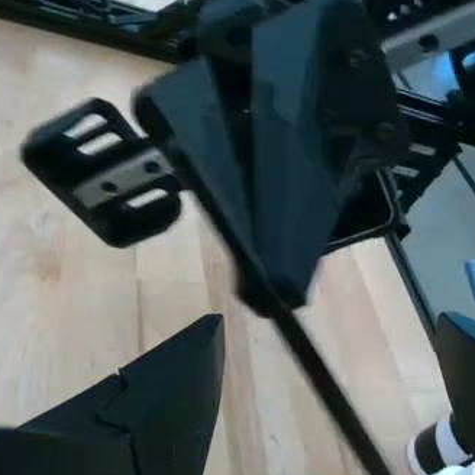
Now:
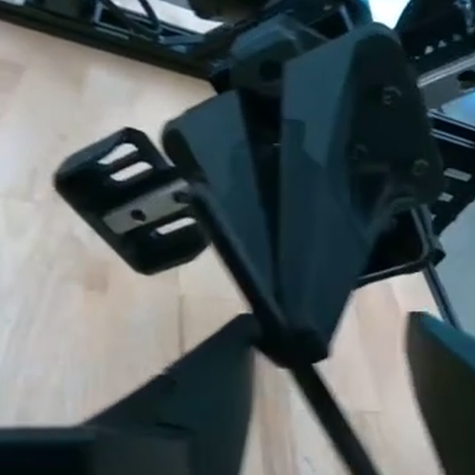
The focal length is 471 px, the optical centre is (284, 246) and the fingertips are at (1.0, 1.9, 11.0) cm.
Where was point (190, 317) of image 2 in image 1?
[149, 303]
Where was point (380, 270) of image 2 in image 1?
[348, 235]
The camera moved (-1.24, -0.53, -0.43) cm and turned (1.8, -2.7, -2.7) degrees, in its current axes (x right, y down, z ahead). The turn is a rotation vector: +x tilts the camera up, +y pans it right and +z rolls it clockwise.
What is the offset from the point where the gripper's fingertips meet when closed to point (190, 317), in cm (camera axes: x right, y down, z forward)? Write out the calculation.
In image 1: (149, 303)
Lens distortion: small
With the camera's turn undone = (149, 303) rotated by (-1.8, 2.7, 2.7) degrees = (169, 311)
Shift in x = 169 - 190 = -21 px
Pixels from centre = 169 - 284 = -115 px
Depth = (focal length × move right - pixels from centre × move ahead) / shift = (471 × (-1.24) - (-115) × (-0.43)) / (-21) = (-584.04 - 49.45) / (-21) = -633.49 / (-21) = 30.2 cm
Right of the camera = (x - centre x) × depth / focal length = (190 - 284) × 30.2 / 471 = -6.0 cm
Down from the camera = (y - centre y) × depth / focal length = (317 - 246) × 30.2 / 471 = 4.6 cm
Offset = (right, down, depth) - fingertips = (-6.0, 4.6, 30.2) - (1.0, 1.9, 11.0) = (-7.0, 2.7, 19.2) cm
Would the fingertips close on that exact spot? no
